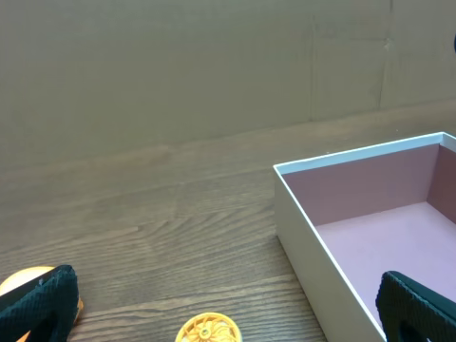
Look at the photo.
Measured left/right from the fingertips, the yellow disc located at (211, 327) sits 14 mm left.
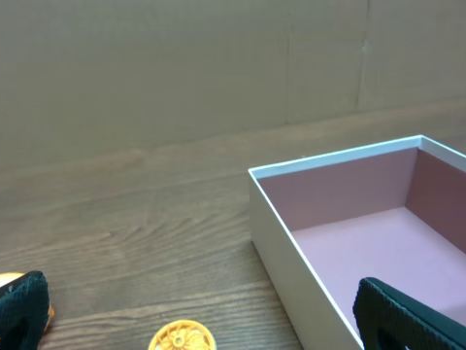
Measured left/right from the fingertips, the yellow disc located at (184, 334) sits 14 mm left.
